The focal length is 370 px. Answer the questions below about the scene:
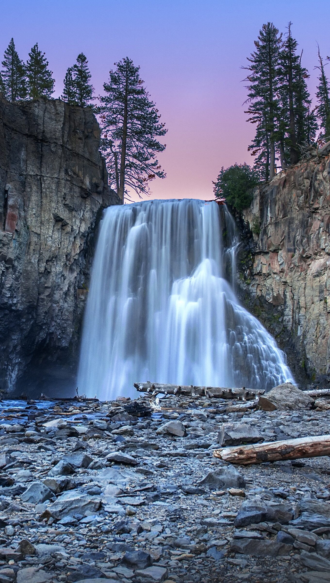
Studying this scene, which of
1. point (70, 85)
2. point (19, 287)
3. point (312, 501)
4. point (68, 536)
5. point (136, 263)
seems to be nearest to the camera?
point (68, 536)

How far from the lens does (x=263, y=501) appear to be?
3.20m

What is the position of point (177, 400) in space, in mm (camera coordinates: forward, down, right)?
(12047, 3581, 401)

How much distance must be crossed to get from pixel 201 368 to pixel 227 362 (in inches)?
53.5

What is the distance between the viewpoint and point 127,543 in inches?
96.3

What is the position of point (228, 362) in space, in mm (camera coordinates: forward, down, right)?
(18047, 3483, 3114)

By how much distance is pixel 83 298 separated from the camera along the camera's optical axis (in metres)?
21.2

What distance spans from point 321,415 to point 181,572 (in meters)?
7.74

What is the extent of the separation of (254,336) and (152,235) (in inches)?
333

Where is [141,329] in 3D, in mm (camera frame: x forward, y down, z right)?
(19875, 2053, -1279)

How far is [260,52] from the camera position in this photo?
2797 cm

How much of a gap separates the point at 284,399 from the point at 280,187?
14.4 metres

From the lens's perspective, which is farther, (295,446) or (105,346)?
(105,346)

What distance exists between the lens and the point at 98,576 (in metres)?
2.00

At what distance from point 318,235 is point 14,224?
50.2 feet

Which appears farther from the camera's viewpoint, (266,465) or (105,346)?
(105,346)

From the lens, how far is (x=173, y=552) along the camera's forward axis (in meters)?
2.32

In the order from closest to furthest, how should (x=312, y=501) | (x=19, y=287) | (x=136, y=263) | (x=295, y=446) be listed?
(x=312, y=501) < (x=295, y=446) < (x=19, y=287) < (x=136, y=263)

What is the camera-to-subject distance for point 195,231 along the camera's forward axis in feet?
73.4

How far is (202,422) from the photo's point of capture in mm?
7711

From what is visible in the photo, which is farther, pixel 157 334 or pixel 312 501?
pixel 157 334

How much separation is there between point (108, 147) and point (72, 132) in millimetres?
7560

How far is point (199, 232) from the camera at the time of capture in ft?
73.3
